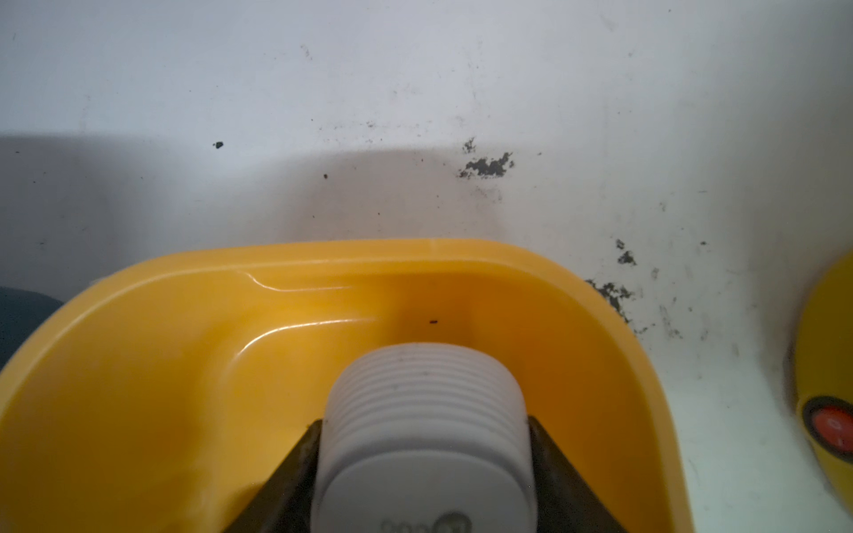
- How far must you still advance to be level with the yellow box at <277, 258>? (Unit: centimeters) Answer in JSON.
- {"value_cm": 0.7}
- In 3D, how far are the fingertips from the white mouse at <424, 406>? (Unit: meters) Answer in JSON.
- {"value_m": 0.033}
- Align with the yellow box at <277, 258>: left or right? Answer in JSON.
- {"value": "left"}
